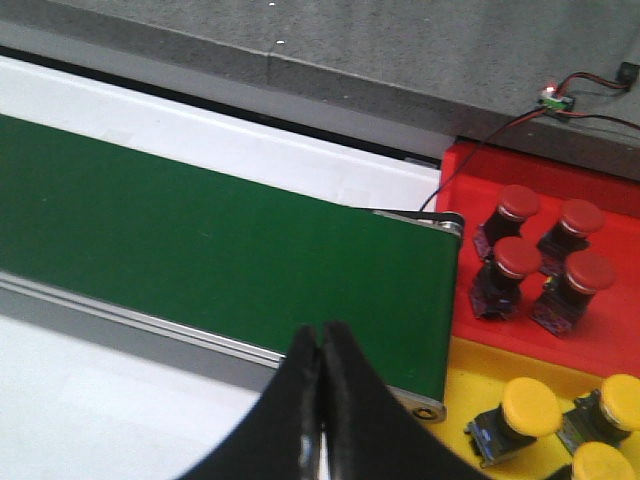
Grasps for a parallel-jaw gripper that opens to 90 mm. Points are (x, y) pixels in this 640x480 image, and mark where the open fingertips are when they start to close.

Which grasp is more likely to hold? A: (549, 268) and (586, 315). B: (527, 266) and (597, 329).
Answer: A

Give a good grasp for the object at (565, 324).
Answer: [[542, 266], [608, 311]]

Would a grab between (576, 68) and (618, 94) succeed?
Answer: No

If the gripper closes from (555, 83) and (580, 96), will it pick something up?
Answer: Yes

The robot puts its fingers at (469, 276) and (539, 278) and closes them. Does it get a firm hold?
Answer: Yes

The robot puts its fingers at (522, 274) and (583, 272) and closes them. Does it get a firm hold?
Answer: No

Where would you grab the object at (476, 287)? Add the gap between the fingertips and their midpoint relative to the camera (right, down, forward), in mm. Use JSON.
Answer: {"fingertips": [[471, 274], [536, 276]], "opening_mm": 56, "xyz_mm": [159, 40, 419]}

